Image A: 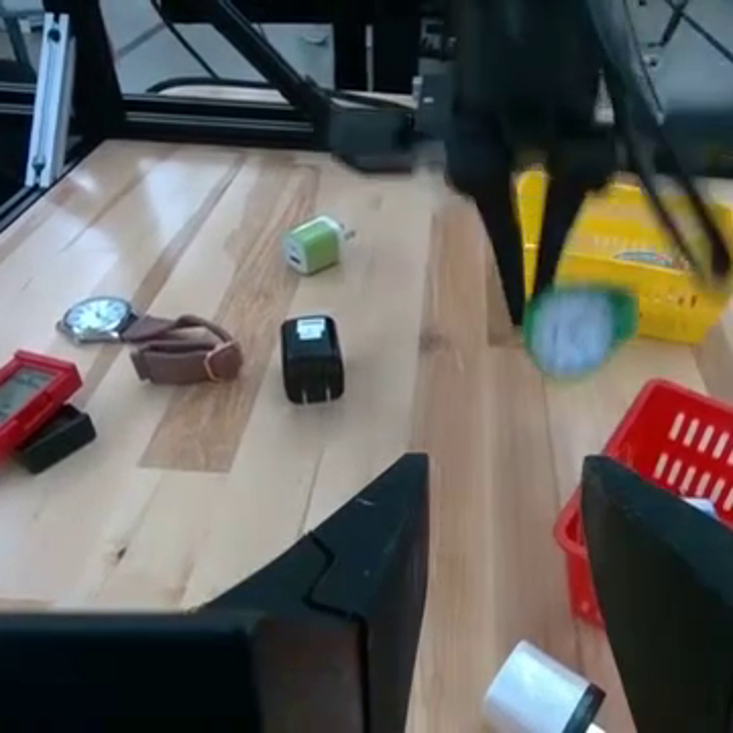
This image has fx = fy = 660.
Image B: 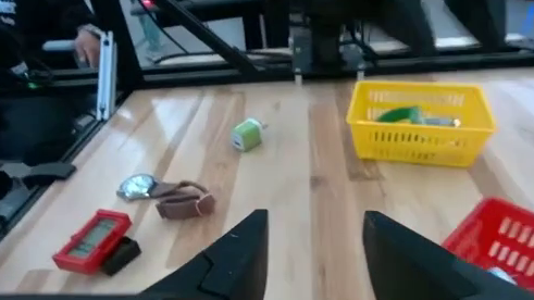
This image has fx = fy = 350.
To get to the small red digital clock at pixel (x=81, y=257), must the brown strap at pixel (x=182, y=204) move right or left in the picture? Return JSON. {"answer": "left"}
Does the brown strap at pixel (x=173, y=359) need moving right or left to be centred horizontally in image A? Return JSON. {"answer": "right"}
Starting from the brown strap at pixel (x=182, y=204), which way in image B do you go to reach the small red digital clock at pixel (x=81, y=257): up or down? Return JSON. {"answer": "down"}
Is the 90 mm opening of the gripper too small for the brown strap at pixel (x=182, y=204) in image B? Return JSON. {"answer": false}
